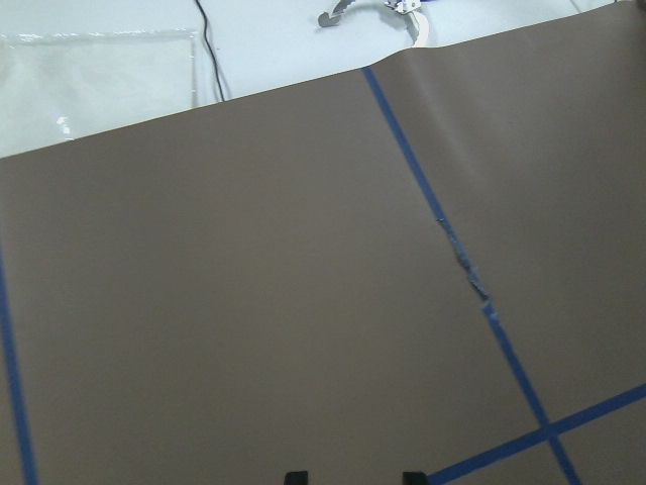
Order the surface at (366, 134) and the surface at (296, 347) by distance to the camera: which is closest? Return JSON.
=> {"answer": "surface at (296, 347)"}
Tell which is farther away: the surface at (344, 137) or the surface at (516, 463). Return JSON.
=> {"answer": "surface at (344, 137)"}
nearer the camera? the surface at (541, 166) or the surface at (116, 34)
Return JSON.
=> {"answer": "surface at (541, 166)"}
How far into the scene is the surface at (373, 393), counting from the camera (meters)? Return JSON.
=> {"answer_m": 0.395}
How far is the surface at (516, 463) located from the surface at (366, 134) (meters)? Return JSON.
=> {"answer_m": 0.330}
